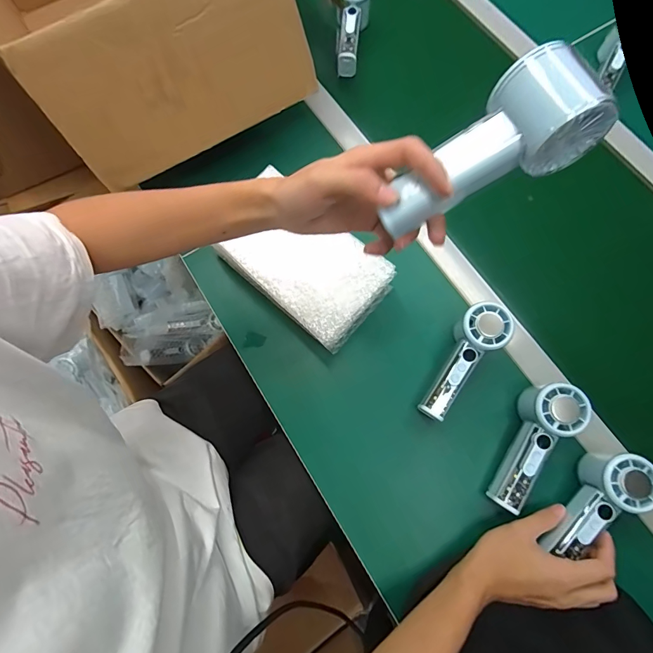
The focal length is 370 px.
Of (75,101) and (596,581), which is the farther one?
(75,101)

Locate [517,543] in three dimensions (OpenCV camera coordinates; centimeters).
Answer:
(19.9, 22.6, 38.1)

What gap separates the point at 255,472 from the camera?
541mm

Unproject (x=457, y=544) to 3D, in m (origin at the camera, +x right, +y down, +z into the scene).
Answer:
(0.152, 0.253, 0.423)

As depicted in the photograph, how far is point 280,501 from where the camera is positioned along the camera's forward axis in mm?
516

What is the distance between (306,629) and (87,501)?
0.619 m

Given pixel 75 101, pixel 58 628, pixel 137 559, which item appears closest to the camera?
pixel 58 628

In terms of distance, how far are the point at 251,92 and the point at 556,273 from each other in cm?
65.8

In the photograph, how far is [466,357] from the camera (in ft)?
1.417

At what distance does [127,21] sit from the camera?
1.217 ft

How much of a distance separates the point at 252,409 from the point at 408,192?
41.3cm

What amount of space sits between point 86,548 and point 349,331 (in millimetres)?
341

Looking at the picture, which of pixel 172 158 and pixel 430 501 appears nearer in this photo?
pixel 430 501

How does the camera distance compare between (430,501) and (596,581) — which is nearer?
(596,581)

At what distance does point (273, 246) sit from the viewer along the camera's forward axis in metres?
0.456

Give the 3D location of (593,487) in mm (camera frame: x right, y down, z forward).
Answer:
(296, 179, 405)

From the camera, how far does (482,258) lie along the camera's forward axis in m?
0.809

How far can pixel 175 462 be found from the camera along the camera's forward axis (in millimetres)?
493

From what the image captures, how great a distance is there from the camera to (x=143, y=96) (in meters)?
0.425

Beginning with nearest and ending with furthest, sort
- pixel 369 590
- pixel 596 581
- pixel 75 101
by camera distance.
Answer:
pixel 596 581
pixel 75 101
pixel 369 590

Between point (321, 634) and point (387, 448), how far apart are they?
1.496ft

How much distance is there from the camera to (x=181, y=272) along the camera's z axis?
860mm

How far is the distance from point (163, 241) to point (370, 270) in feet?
0.754
